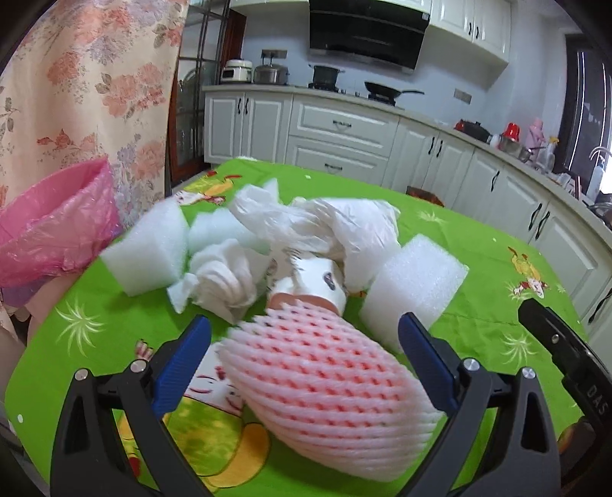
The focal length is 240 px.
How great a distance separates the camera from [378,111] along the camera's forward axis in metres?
1.304

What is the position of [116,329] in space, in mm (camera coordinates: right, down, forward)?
(-155, 64, 141)

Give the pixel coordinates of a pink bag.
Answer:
(54,226)

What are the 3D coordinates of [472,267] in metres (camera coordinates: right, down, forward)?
(0.237, 0.021, 0.273)

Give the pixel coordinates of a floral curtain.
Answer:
(88,88)

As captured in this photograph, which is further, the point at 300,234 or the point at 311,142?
the point at 311,142

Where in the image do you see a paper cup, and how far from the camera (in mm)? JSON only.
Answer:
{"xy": [321, 281], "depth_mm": 151}

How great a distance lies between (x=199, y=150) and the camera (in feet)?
6.294

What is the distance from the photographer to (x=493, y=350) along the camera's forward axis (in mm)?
165

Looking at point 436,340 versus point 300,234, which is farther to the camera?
point 300,234

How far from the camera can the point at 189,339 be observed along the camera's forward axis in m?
0.086

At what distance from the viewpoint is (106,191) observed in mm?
198

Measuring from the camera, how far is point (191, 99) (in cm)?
159.2

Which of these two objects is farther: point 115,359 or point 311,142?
point 311,142

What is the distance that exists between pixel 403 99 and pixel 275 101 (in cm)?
109.8

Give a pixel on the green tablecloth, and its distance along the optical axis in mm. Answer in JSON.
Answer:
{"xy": [478, 268], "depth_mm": 273}

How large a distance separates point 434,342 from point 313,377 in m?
0.054

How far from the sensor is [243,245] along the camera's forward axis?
17.4 centimetres

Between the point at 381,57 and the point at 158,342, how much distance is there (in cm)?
218.0

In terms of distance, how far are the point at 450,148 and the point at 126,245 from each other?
68.93 inches

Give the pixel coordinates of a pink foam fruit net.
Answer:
[325, 390]

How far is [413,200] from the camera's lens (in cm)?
41.6
